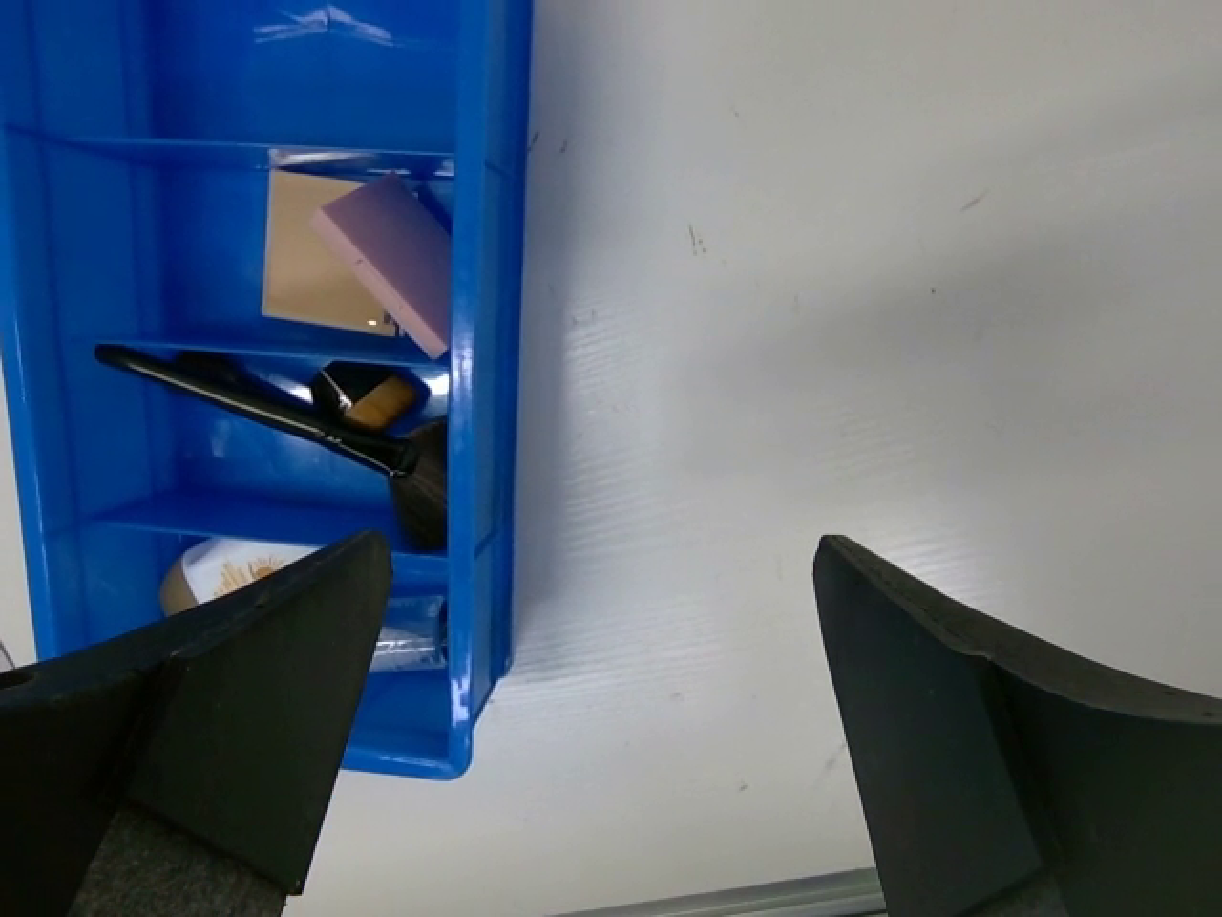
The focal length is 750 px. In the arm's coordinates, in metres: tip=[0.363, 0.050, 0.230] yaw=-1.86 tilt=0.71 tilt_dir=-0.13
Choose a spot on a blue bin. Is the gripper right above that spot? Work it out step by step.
Blue bin: at (149, 109)
Spot straight below the gripper: (679, 416)
Error right in the image ≈ -0.252 m
Error up in the image ≈ 0.143 m
Image right, in the arm's axes = (cos(yaw), sin(yaw)) = (cos(-1.86), sin(-1.86)) = (-0.285, -0.958)
Image up, in the arm's axes = (-sin(yaw), cos(yaw)) = (0.958, -0.285)
Move = error right × image right + error up × image up = -0.252 × (-0.285, -0.958) + 0.143 × (0.958, -0.285) = (0.209, 0.201) m
Target = tip + move = (0.363, 0.050) + (0.209, 0.201) = (0.572, 0.251) m
Length of the move = √(0.209² + 0.201²) = 0.290 m
Lined up (within 0.02 m)? 0.290 ≥ 0.02, so no
